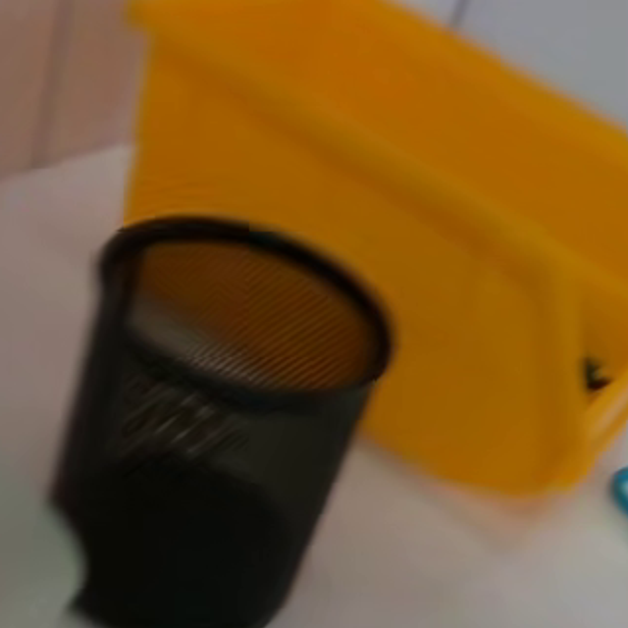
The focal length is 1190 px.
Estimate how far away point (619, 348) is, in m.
0.517
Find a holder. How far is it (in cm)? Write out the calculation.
Position in the image: (216, 424)
Opposite edges: (74, 408), (343, 464)
Span in pixels = √((343 − 74)² + (464 − 408)²) = 275 px
Actual span ≈ 7.4 cm
Distance = focal length × actual span ÷ span in pixels = 1190 × 7.4 ÷ 275 = 32.0 cm
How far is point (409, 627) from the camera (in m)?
0.392
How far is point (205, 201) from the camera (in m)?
0.442
